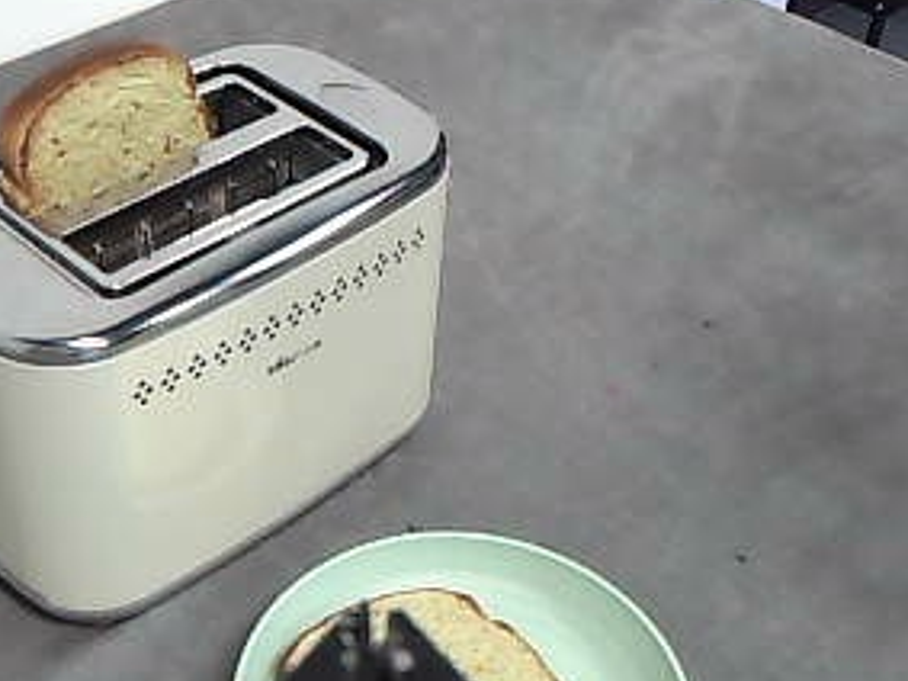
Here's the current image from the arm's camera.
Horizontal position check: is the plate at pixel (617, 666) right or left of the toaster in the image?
right
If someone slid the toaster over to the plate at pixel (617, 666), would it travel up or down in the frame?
down
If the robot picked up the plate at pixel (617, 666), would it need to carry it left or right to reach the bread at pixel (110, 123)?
left
